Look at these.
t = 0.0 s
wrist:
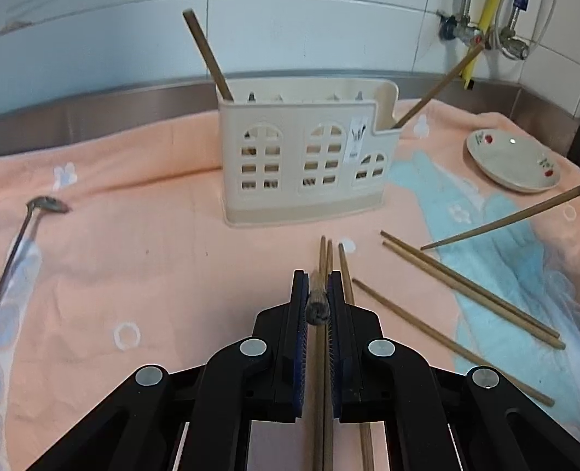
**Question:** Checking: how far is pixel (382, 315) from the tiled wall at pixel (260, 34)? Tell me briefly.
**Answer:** roughly 36 cm

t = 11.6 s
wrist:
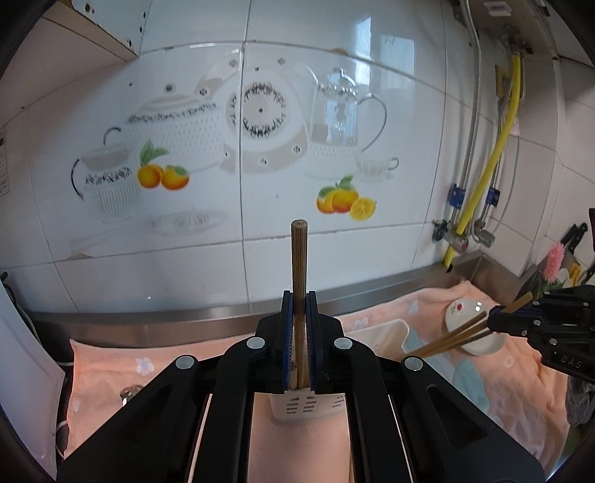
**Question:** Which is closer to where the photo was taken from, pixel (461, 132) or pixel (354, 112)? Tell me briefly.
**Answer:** Pixel (354, 112), by the look of it.

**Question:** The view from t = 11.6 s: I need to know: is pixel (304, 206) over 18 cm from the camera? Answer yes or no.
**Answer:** yes

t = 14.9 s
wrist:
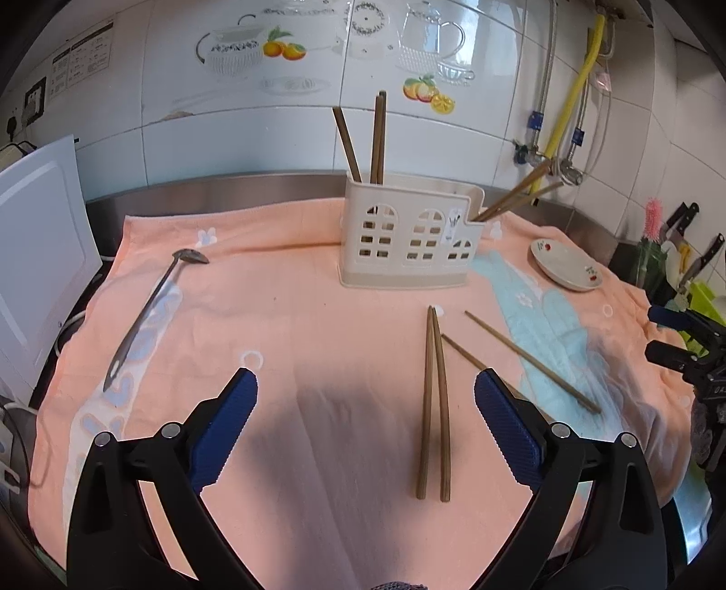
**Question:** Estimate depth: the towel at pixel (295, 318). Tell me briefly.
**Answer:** The depth is 31 cm.

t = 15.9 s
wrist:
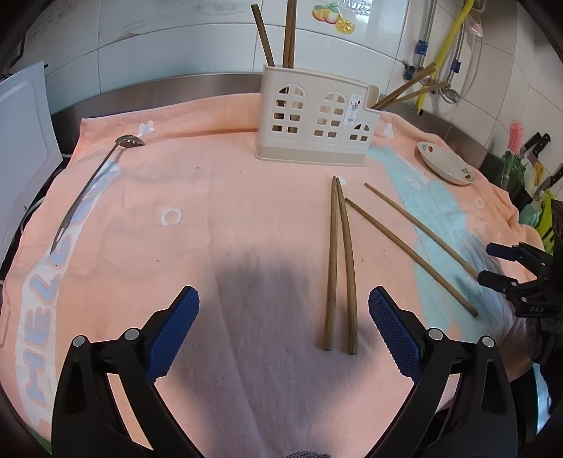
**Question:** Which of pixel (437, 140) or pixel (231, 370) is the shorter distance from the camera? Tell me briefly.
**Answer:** Going with pixel (231, 370).

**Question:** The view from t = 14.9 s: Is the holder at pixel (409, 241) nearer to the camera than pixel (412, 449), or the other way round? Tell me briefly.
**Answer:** That would be pixel (412, 449).

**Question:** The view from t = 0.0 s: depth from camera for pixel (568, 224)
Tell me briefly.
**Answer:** Looks like 39 cm.

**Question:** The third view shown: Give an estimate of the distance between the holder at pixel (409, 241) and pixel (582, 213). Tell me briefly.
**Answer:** Around 59 cm, point to point.

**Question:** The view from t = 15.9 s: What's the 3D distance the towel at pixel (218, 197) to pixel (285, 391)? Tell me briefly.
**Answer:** I get 21 cm.

